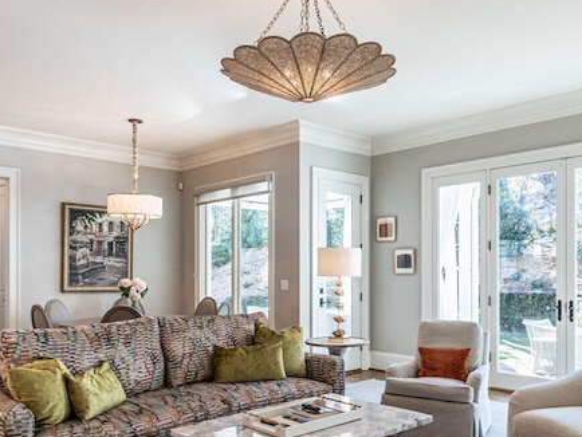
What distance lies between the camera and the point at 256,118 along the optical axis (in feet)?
18.5

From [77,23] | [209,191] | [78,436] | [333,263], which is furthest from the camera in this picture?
[209,191]

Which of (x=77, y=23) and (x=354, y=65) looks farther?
(x=77, y=23)

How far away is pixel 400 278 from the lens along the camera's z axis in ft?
20.0

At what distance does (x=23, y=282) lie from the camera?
6.11 meters

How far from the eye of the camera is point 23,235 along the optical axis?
20.2 feet

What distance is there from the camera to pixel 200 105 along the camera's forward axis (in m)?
5.16

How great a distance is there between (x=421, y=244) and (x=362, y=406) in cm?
329

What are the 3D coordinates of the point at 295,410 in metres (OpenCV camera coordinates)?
(0.02, 0.99, 2.69)

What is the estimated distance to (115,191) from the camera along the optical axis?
6.96m

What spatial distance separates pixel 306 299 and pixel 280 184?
4.30 ft

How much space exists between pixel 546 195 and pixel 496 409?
2056mm

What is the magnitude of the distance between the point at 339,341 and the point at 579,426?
2070mm

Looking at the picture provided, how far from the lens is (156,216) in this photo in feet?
18.6

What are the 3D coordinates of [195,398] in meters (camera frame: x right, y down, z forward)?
(-0.59, 1.11, 3.23)

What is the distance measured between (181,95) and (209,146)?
201 cm

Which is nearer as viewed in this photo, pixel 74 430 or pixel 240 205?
pixel 74 430

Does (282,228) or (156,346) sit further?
(282,228)

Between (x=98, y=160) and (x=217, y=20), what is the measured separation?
3.94 metres

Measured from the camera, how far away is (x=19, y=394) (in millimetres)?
2708

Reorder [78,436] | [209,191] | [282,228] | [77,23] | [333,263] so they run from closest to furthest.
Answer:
[78,436]
[77,23]
[333,263]
[282,228]
[209,191]

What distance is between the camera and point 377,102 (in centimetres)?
505

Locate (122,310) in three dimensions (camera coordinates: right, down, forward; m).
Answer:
(-1.45, 0.80, 4.62)
